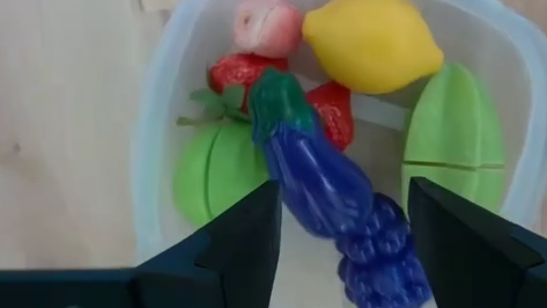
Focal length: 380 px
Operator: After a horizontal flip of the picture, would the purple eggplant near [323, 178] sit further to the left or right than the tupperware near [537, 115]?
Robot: Right.
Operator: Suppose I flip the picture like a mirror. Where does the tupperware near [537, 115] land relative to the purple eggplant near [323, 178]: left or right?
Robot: Left.
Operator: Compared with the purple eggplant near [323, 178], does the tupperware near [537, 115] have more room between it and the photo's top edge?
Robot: No.
